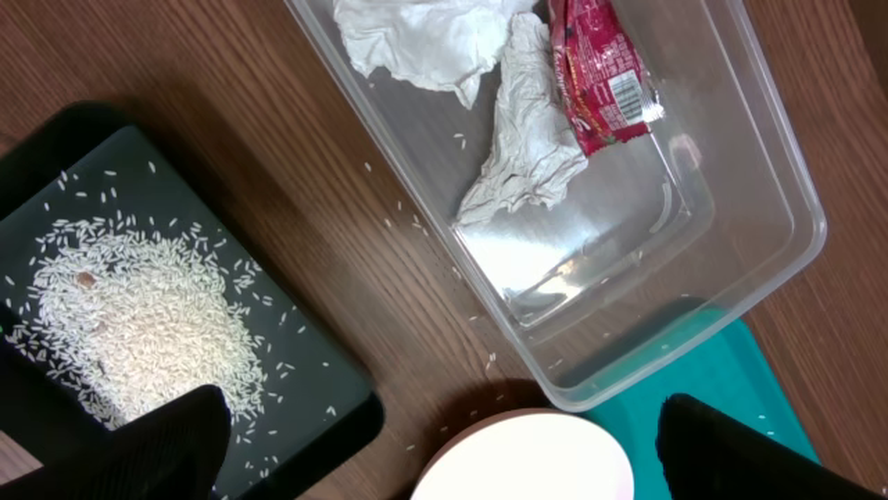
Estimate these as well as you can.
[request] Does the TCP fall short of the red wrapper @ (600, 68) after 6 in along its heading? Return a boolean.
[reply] True
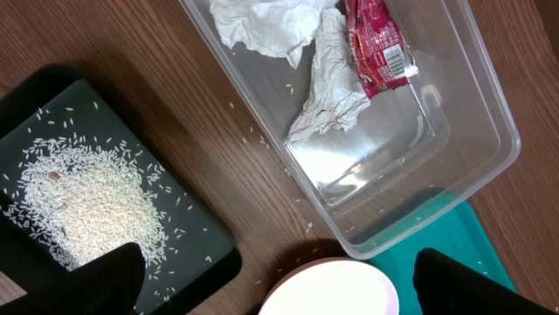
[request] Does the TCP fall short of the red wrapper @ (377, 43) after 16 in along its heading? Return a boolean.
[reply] False
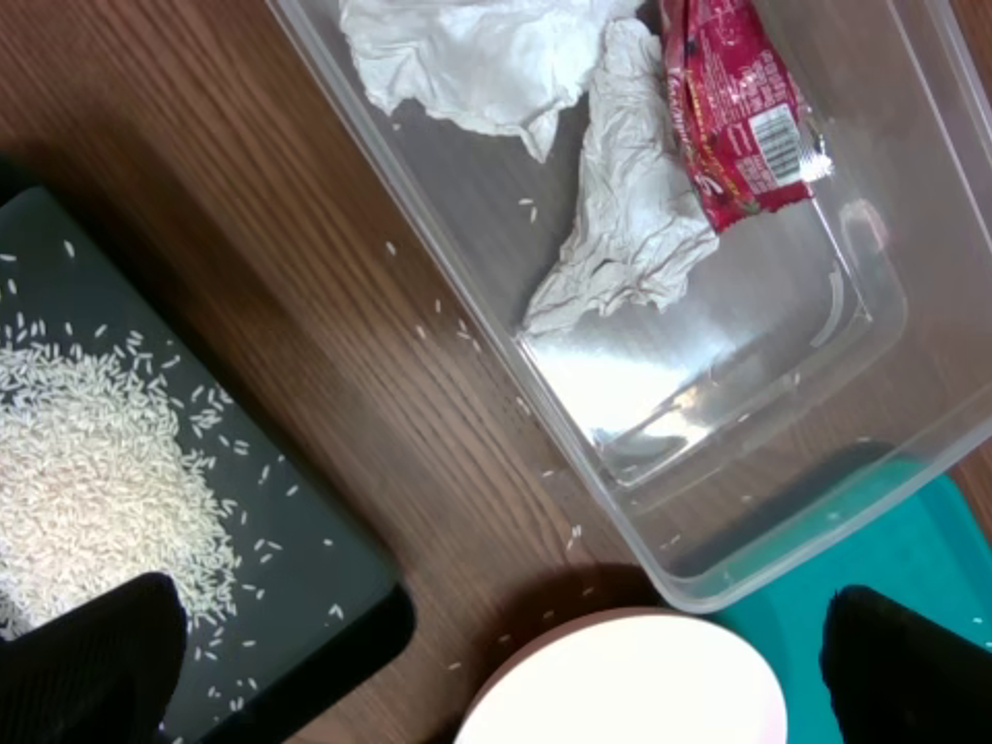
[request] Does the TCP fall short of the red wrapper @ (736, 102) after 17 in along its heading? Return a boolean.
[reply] False
